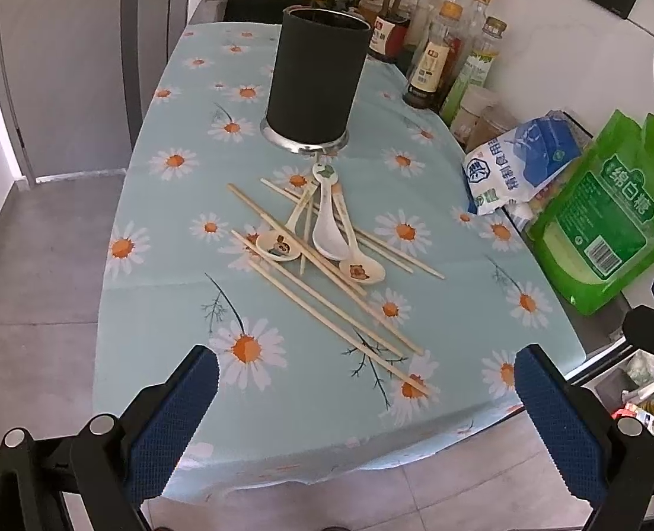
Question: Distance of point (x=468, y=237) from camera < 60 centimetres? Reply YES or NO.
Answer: YES

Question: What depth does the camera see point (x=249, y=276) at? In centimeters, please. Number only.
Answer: 32

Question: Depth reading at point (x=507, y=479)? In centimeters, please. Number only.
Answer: 102

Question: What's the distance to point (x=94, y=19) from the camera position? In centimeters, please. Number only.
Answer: 93

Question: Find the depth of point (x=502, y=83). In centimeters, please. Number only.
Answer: 49

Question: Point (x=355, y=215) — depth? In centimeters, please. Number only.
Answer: 39

